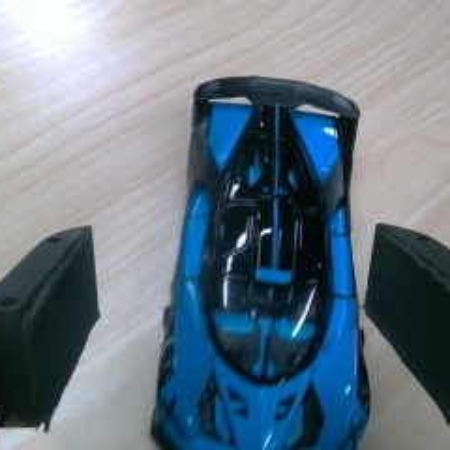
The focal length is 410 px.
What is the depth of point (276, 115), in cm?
16.4
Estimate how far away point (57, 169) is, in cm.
18.5
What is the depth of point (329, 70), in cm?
22.3
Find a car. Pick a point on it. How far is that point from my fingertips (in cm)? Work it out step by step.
Where the fingertips would meet: pixel (228, 252), depth ≈ 11.4 cm
Car: pixel (263, 387), depth ≈ 12.6 cm
Forward = object depth - fingertip depth = 12.6 - 11.4 = 1.2 cm
Right of the fingertips ≈ 1.2 cm
Down from the fingertips ≈ 4.3 cm
Straight-line distance = √(forward² + right² + down²) = √(1.2² + 1.2² + 4.3²) = 4.6 cm
